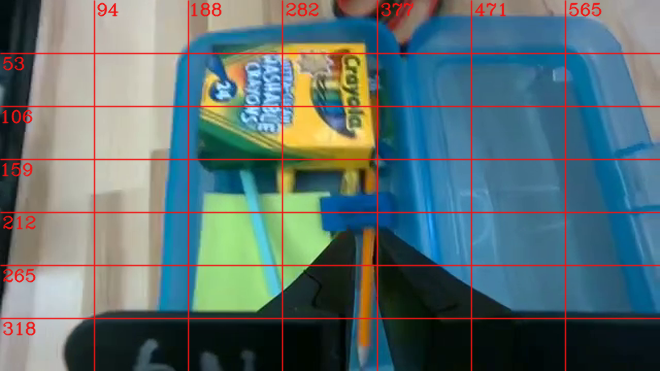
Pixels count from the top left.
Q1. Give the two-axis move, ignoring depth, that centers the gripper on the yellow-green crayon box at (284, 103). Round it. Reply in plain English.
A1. Aiming the tool tip at the yellow-green crayon box at (284, 103) without moving forward requires 4 cm to the left and 3 cm up.

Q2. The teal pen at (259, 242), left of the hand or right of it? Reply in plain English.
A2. The teal pen at (259, 242) is positioned to the gripper's left.

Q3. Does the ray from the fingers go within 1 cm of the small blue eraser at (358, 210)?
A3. no

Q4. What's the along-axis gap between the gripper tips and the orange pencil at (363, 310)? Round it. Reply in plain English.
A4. In the pointing direction, the distance still to close between the jaws and the orange pencil at (363, 310) is 6 cm.

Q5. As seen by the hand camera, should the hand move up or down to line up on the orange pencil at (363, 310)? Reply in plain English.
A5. Aiming the end effector at the orange pencil at (363, 310) requires, in the camera image, a move down.

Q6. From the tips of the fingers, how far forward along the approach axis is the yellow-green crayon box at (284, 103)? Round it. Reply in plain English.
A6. The remaining forward travel before the fingers are even with the yellow-green crayon box at (284, 103) is 9 cm.

